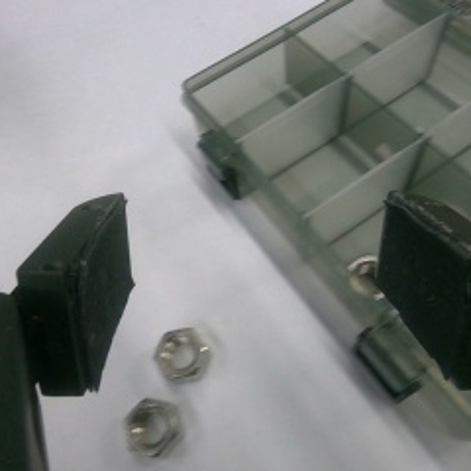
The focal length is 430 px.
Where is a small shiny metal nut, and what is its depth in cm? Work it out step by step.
Position in the image: (152, 420)
Endpoints: (126, 427), (181, 427)
Size in the image = 181 - 126 = 55 px
Physical size: about 2.2 cm
Distance = focal length * physical size / size in the image = 430 * 2.2 / 55 = 17.2 cm
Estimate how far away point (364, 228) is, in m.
0.20
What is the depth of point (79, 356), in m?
0.08
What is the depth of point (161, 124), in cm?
25.8
